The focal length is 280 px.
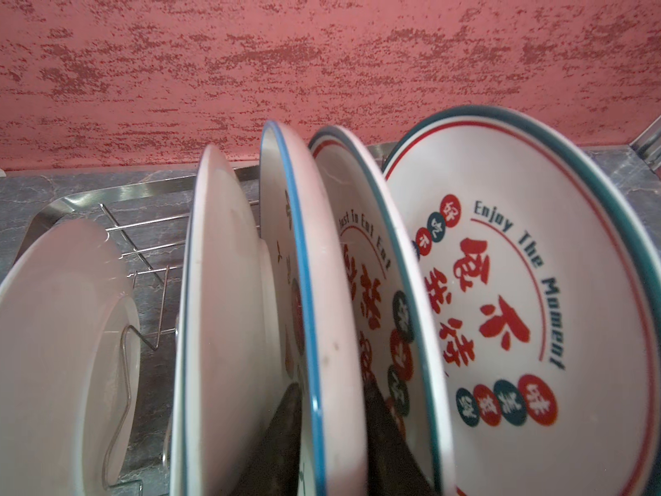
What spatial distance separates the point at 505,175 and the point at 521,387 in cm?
9.0

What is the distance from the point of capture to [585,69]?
1.088 feet

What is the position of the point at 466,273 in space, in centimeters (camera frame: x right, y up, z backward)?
(7.6, -1.3, -15.8)

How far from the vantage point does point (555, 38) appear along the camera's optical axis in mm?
301

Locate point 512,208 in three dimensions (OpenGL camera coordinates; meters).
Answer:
(0.082, 0.017, -0.126)

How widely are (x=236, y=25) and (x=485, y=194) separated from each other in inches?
11.23

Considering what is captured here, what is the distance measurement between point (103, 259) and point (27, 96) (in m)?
0.34

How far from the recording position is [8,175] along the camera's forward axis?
40.1cm

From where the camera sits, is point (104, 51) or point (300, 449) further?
point (104, 51)

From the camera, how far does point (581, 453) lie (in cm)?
10.1

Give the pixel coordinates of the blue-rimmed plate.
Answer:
(328, 317)

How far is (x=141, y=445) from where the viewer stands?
224 millimetres

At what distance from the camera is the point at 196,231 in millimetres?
72

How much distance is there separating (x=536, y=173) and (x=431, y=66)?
27.5cm

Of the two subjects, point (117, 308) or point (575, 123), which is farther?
point (575, 123)

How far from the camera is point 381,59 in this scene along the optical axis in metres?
0.31

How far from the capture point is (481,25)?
0.29 metres

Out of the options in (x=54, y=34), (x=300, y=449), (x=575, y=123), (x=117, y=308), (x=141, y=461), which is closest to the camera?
(x=300, y=449)
